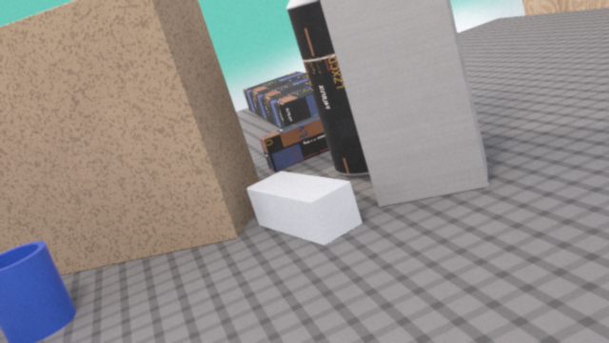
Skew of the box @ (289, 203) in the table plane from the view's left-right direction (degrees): 55
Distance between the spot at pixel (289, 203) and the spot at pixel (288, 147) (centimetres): 15.6
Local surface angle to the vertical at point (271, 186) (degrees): 90
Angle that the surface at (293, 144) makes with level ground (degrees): 90
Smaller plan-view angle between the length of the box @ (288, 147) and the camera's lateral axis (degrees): 21
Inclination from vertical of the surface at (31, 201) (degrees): 0
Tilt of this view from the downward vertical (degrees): 74
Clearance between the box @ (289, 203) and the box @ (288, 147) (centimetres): 9.7
